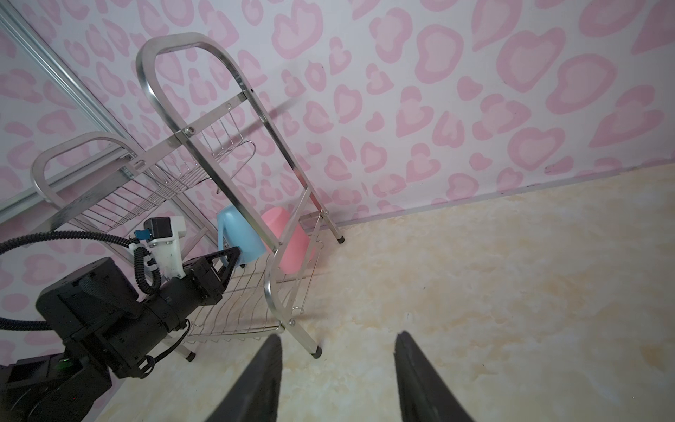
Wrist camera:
In the camera image, with column numbers increasing rightward, does the pink cup have a smaller or larger column number than the gripper?
smaller
A hand reaching in from which edge of the photo is more likely to knock the light-blue mug, right or left?
left
